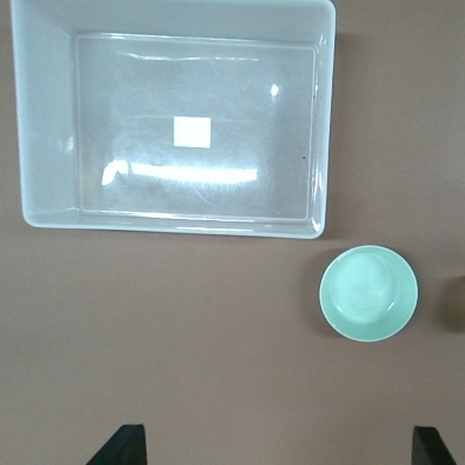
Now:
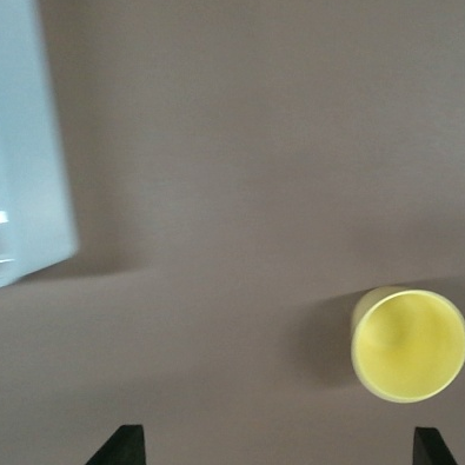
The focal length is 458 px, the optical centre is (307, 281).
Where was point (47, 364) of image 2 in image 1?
[280, 291]
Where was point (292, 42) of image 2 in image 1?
out of view
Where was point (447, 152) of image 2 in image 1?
out of view
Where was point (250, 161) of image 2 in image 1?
[432, 184]
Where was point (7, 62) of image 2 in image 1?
[299, 101]
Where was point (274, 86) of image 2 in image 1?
[456, 140]
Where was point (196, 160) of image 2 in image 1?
[400, 178]
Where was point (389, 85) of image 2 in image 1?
out of view
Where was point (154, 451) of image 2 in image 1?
[334, 358]
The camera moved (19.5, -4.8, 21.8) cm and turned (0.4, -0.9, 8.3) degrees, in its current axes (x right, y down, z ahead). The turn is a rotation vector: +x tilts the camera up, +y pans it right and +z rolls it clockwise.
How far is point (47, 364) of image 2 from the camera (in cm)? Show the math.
Match in image 1: (280, 291)
Lens distortion: small
Corrected for the turn = (280, 291) rotated by (-0.4, 0.9, -8.3) degrees = (289, 297)
Shift in x = 289 - 47 = 242 px
Pixels from centre = 289 - 307 = -18 px
Depth = (focal length * move right - pixels from centre * move ahead) / shift = (458 * 19.5 - (-18) * 21.8) / 242 = (8931 - (-392.4)) / 242 = 9323.4 / 242 = 38.5 cm
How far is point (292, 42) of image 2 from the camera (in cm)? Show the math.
Match in image 1: out of view, so can't triangulate
Depth by eye ≈ 34.9 cm
